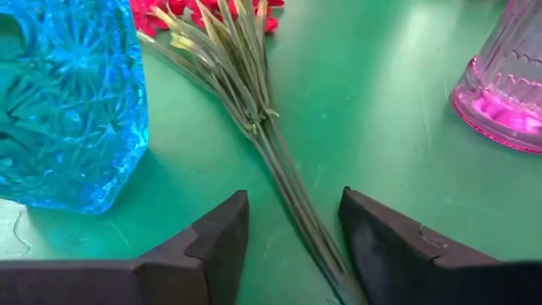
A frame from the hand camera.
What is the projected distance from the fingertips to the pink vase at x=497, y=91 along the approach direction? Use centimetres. 3.0
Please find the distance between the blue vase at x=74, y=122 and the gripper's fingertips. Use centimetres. 8.1
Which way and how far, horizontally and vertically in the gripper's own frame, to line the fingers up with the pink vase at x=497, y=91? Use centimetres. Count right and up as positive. +9.2, +4.0
